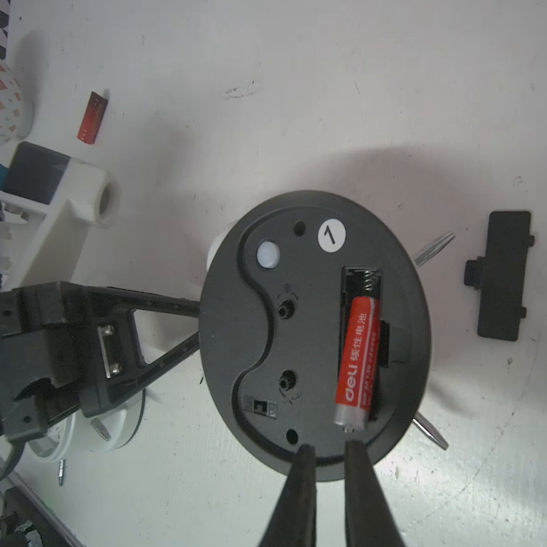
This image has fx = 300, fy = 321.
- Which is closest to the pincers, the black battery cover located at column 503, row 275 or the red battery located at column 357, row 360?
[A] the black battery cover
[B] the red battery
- [B]
